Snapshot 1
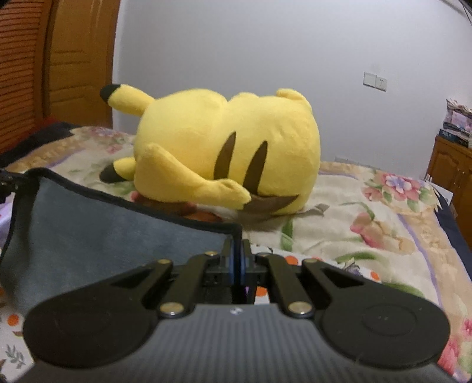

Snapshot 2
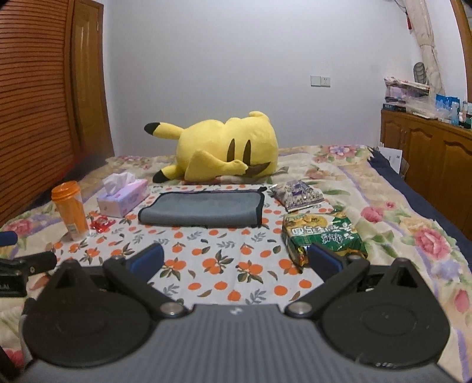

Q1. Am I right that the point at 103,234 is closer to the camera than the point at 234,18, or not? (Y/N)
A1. Y.

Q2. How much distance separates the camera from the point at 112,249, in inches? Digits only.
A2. 15.9

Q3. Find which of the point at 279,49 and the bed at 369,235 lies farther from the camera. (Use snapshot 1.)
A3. point at 279,49

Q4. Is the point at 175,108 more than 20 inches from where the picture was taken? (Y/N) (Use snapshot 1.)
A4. N.

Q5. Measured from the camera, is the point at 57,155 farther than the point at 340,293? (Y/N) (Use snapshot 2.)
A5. Y.

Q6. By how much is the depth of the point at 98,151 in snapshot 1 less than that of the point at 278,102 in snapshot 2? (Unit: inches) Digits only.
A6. 41.0

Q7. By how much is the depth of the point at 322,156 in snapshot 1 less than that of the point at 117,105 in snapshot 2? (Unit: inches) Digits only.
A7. 15.7

